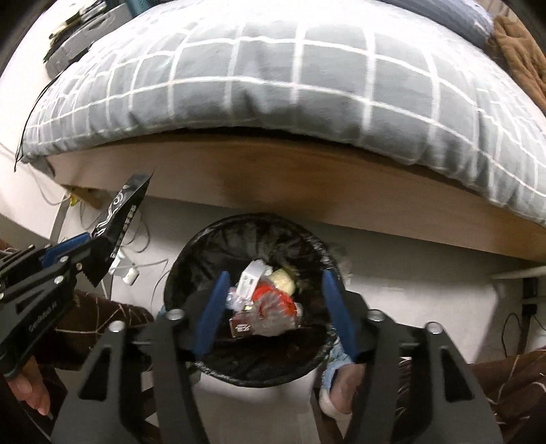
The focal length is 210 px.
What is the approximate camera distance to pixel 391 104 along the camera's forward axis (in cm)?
10.6

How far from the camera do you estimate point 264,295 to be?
435 millimetres

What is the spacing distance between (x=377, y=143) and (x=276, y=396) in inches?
24.36

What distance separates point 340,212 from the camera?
291 mm

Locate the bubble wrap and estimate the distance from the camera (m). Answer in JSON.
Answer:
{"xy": [270, 314], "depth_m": 0.415}

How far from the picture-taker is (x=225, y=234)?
1.179 feet

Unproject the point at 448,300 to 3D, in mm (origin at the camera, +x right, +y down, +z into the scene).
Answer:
(555, 252, 480)

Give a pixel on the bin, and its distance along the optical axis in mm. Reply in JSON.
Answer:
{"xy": [191, 263], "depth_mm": 339}

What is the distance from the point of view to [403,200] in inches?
8.68

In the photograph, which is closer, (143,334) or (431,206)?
(143,334)

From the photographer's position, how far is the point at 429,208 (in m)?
0.22

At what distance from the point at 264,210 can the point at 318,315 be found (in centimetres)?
19.9

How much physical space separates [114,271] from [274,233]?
1.708 feet

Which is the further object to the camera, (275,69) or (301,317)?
(301,317)

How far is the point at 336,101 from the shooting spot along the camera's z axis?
0.11 metres

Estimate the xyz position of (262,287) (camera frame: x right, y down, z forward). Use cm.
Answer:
(-3.5, 14.7, 46.9)

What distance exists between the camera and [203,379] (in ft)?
1.48

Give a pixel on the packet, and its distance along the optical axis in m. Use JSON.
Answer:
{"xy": [123, 212], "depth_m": 0.142}

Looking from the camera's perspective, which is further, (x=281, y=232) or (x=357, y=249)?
(x=357, y=249)

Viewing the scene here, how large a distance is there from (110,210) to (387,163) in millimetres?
255
